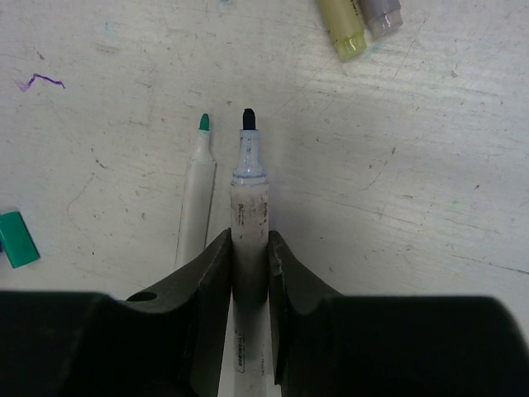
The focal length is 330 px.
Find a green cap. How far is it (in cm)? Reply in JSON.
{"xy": [19, 247], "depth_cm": 17.9}
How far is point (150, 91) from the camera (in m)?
0.145
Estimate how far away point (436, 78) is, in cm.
11.9
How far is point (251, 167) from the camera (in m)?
0.120
